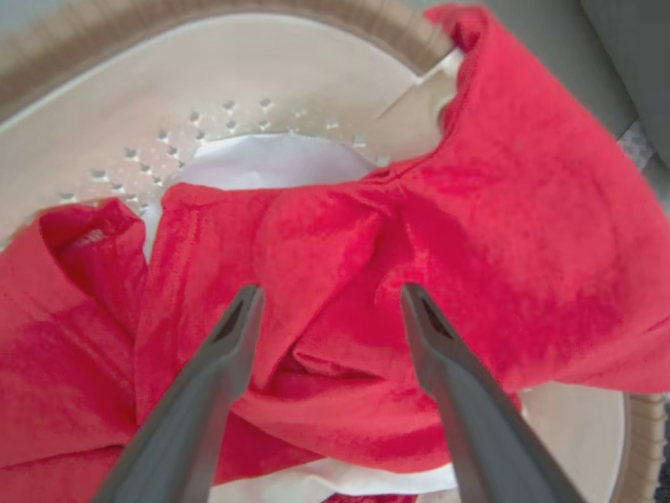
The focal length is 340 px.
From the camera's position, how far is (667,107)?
24.7cm

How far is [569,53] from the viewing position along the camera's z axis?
0.282 metres

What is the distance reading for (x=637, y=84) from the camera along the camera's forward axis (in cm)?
25.5

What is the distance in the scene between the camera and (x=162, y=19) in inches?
3.46

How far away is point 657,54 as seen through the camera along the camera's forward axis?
22.8 centimetres

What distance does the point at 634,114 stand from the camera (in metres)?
0.283

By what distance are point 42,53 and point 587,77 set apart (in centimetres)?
36.5

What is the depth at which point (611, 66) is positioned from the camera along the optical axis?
0.895 ft

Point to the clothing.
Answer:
(506, 209)

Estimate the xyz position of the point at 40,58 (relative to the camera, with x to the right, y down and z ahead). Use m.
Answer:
(-0.071, -0.047, 0.078)

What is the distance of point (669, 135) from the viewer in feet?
0.856

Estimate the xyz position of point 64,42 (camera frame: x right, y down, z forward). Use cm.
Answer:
(-6.6, -5.1, 8.0)
